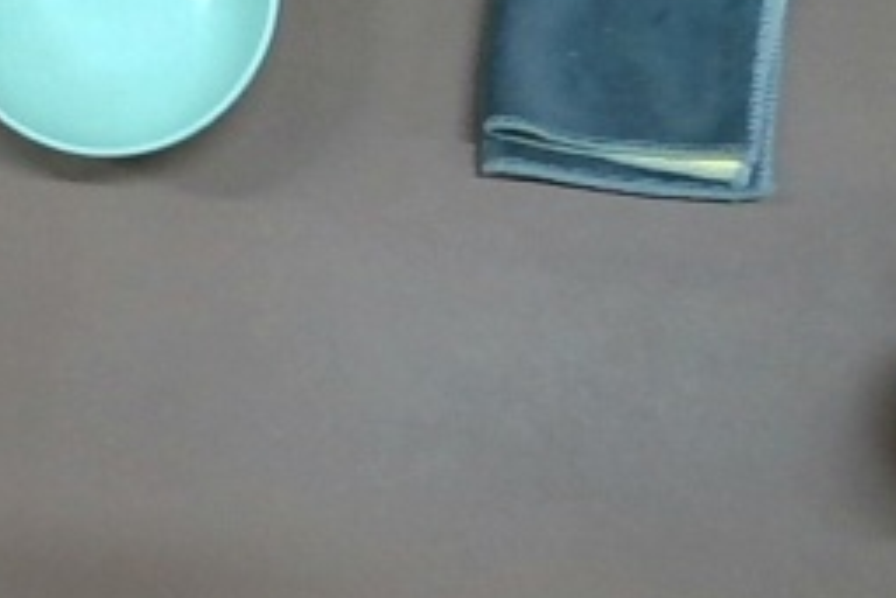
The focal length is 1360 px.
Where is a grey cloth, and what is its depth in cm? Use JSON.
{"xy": [631, 71], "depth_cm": 56.6}
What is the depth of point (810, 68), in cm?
57.6
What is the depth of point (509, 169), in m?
0.577
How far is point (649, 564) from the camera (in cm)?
57.9
